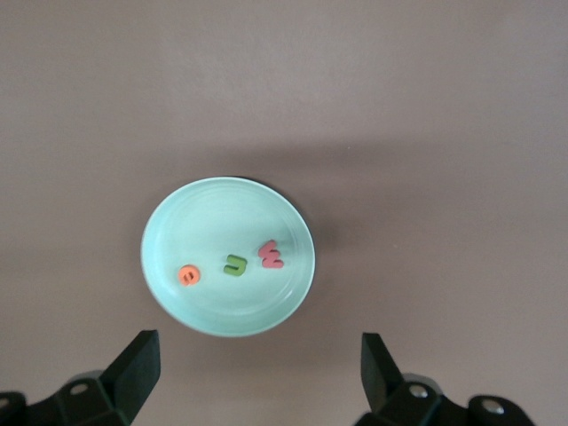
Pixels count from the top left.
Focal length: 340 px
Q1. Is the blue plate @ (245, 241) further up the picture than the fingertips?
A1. Yes.

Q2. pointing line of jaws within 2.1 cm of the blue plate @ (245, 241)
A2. No.

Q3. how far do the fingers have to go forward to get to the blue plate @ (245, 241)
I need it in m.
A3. Roughly 0.248 m ahead of the tips.

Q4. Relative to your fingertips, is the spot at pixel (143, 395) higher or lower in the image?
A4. The spot at pixel (143, 395) is lower in the image.

